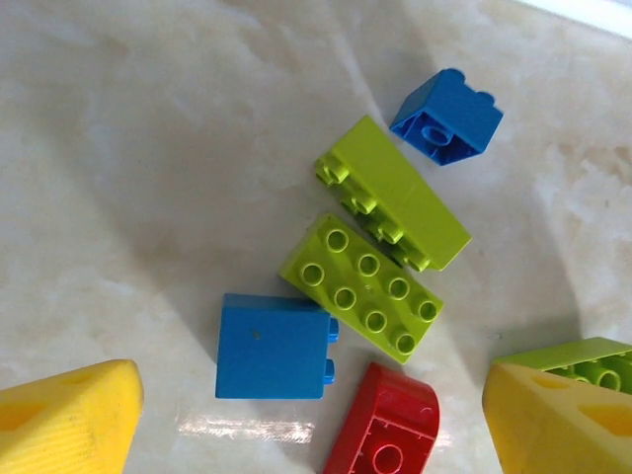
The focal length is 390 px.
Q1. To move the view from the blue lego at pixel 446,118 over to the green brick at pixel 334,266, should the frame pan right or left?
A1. Left

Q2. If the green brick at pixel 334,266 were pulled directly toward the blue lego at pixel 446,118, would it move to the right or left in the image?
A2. Right

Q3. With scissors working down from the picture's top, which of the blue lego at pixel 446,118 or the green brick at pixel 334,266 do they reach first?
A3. The blue lego

